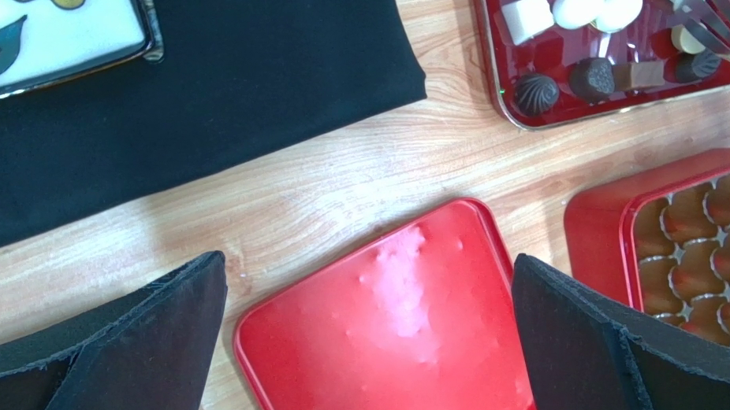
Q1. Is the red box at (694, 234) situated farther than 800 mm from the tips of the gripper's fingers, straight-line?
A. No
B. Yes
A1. A. No

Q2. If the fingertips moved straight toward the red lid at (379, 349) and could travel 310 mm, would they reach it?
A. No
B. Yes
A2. B. Yes

